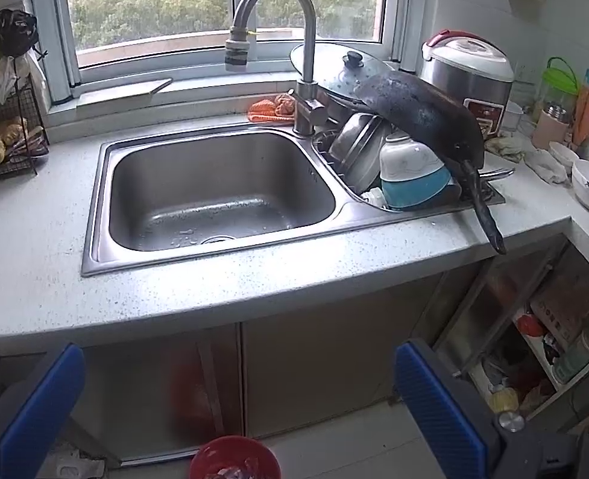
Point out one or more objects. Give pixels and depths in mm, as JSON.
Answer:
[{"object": "black long-handled wok", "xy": [425, 120], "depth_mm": 551}]

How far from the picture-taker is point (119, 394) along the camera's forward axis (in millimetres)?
532

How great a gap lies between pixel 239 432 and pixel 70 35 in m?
1.059

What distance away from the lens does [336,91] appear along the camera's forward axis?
745 millimetres

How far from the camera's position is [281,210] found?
85.1 cm

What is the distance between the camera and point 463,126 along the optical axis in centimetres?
56.0

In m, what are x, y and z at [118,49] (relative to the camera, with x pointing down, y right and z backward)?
(-0.475, -0.421, -0.745)

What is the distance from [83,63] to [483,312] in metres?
1.271

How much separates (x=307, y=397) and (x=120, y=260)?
0.564 meters

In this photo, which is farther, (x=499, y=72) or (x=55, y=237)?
(x=499, y=72)

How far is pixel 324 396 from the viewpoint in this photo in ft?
2.749

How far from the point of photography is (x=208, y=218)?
0.832 m

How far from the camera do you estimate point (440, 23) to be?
2.788ft

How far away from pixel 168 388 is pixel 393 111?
0.598 meters

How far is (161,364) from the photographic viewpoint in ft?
1.645

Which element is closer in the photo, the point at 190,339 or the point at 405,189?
the point at 190,339

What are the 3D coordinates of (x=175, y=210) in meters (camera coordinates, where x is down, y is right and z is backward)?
(-0.068, -0.277, -0.822)

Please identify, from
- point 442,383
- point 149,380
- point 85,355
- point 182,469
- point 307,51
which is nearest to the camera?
point 442,383
